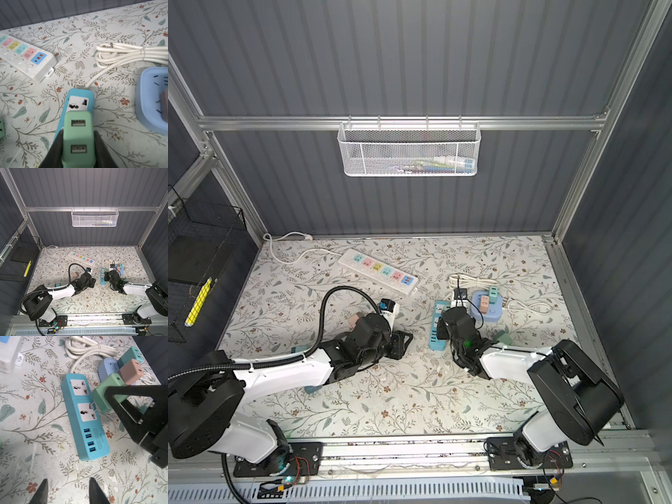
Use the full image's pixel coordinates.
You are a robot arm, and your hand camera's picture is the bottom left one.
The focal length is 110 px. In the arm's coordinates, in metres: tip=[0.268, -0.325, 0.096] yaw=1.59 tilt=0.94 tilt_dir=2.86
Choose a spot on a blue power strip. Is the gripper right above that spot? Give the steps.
Blue power strip: pixel (86, 429)
Going straight down, the gripper lands at: (47, 480)
Error right in the image: about 0.056 m
Error up in the image: about 0.073 m
Image right, in the arm's axes = (cos(yaw), sin(yaw)) = (cos(1.59), sin(1.59)) = (-0.019, 1.000)
Image up, in the arm's axes = (-sin(yaw), cos(yaw)) = (-1.000, -0.019)
Move = error right * image right + error up * image up = 0.056 * (-0.019, 1.000) + 0.073 * (-1.000, -0.019) = (-0.074, 0.055) m
Target = tip + move = (0.268, -0.325) + (-0.074, 0.055) = (0.194, -0.270) m
Distance to move = sqrt((-0.074)^2 + 0.055^2) = 0.092 m
Lined up (within 0.02 m)? 0.092 >= 0.02, so no
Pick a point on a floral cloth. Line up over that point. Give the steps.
Floral cloth: pixel (14, 376)
Going straight down, the gripper lands at: (47, 480)
Error right in the image: about -0.073 m
Error up in the image: about 0.162 m
Image right, in the arm's axes = (cos(yaw), sin(yaw)) = (cos(1.59), sin(1.59)) = (-0.019, 1.000)
Image up, in the arm's axes = (-sin(yaw), cos(yaw)) = (-1.000, -0.019)
Move = error right * image right + error up * image up = -0.073 * (-0.019, 1.000) + 0.162 * (-1.000, -0.019) = (-0.161, -0.076) m
Target = tip + move = (0.268, -0.325) + (-0.161, -0.076) = (0.107, -0.401) m
Distance to move = sqrt((-0.161)^2 + (-0.076)^2) = 0.178 m
Already lined up (within 0.02 m)? 0.178 >= 0.02, so no
